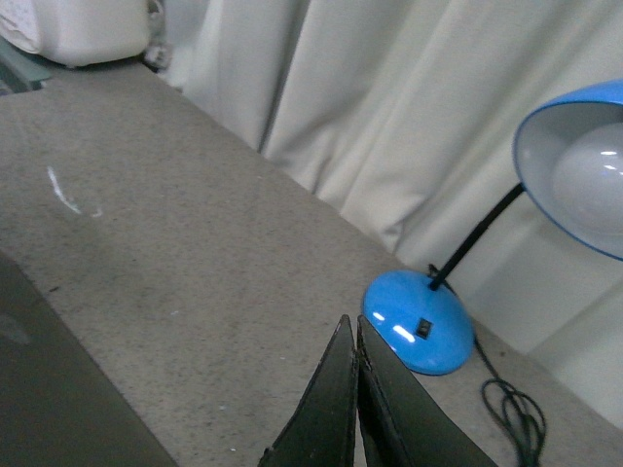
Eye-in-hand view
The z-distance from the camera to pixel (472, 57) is 36.2 centimetres.
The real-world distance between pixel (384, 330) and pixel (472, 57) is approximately 29.0 centimetres.
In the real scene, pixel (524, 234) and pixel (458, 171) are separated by 10.2 centimetres, point to point.
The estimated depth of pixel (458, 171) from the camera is 45.6 centimetres.
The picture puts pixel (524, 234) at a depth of 41.3 centimetres.
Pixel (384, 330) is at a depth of 43.2 centimetres.
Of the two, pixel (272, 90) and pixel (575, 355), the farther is pixel (272, 90).
